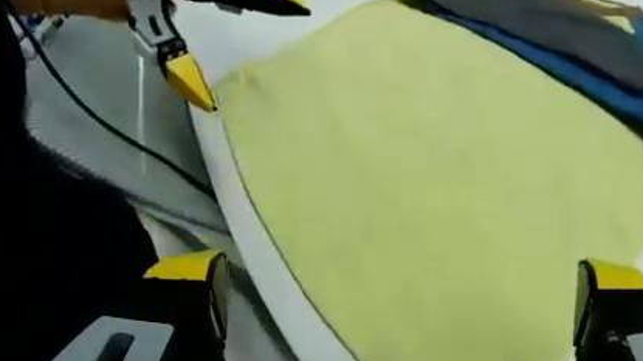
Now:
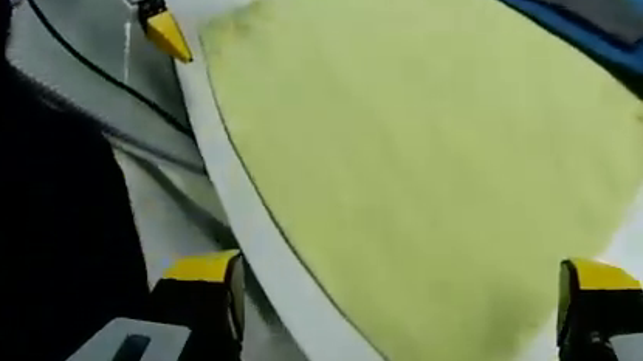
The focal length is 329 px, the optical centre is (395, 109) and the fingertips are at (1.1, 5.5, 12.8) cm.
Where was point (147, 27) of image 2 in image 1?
[167, 71]
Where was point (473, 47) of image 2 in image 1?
[485, 104]
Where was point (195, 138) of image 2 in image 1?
[215, 194]
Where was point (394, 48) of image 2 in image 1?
[407, 108]
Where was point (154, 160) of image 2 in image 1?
[177, 221]
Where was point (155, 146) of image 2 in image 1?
[181, 211]
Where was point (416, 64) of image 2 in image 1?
[429, 124]
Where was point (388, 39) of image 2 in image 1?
[401, 98]
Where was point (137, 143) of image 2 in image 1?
[161, 208]
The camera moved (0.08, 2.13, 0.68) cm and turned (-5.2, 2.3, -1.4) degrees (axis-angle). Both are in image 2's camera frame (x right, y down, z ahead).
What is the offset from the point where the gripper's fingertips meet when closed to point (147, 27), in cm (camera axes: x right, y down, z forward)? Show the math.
Match in image 1: (167, 71)
Lens distortion: too large to triangulate
Estimated depth ≈ 20.0 cm
Right of the camera ≈ -19.6 cm
Down from the camera ≈ -6.6 cm
Offset = (right, down, depth) − fingertips = (-19.6, -6.6, 20.0) − (1.1, 5.5, 12.8) = (-20.7, -12.1, 7.2) cm
Between the fingers? no
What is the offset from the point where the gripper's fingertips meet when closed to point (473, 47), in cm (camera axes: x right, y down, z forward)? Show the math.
Match in image 1: (485, 104)
Lens distortion: too large to triangulate
Estimated depth ≈ 23.6 cm
Right of the camera ≈ 5.8 cm
Down from the camera ≈ -4.6 cm
Offset = (right, down, depth) − fingertips = (5.8, -4.6, 23.6) − (1.1, 5.5, 12.8) = (4.7, -10.1, 10.8) cm
Between the fingers? no
